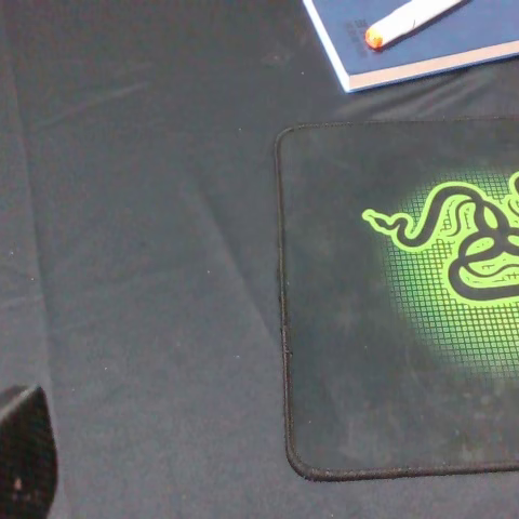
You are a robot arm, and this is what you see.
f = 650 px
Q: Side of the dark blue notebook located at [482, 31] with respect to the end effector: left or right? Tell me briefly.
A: From what I can see, right.
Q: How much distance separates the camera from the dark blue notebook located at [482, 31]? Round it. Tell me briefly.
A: Depth: 50 centimetres.
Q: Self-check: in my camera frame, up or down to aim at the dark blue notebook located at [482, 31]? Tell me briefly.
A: Looks like up.
